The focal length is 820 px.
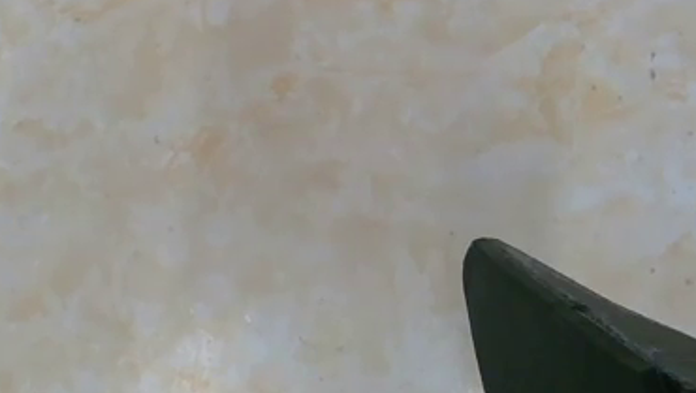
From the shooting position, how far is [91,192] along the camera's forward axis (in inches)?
16.27

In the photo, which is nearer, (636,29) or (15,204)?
(636,29)

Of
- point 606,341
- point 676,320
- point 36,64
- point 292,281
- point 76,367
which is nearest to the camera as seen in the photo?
point 606,341

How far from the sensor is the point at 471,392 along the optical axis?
34.3 centimetres

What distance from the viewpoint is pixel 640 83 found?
335 mm

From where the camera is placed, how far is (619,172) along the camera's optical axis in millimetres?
334

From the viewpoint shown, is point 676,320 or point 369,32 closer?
point 676,320

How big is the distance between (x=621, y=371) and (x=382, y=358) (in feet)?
0.873

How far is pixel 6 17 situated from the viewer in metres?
0.447

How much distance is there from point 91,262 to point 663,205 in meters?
0.265

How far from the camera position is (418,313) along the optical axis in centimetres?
35.3

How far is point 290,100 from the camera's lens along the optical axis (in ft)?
1.256

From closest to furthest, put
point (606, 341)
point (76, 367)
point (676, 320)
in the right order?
point (606, 341) < point (676, 320) < point (76, 367)

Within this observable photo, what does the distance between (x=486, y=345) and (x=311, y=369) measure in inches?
9.13

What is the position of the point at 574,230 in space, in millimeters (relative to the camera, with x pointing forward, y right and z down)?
(337, 88, 13)

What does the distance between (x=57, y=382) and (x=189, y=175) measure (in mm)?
127

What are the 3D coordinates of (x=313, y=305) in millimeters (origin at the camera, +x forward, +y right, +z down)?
(368, -17, 48)

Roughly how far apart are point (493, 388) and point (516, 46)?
0.784 feet

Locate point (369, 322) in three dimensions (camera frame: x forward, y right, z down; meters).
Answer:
(0.359, 0.008, 0.054)

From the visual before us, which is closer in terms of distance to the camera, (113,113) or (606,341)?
(606,341)

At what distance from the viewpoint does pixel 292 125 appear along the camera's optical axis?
0.382m

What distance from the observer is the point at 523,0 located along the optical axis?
35.4 centimetres

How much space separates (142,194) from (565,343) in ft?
1.060
